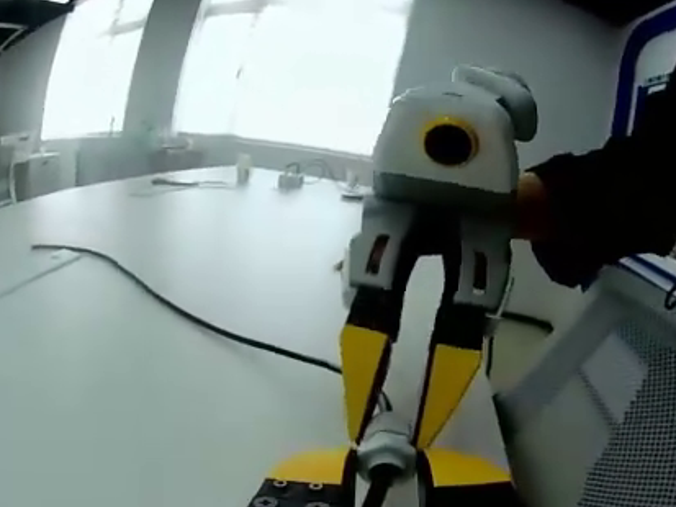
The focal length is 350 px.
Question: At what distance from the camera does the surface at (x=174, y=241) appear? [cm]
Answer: 56 cm

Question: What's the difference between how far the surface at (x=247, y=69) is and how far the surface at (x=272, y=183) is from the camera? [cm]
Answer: 98 cm

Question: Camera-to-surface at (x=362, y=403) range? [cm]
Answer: 13 cm

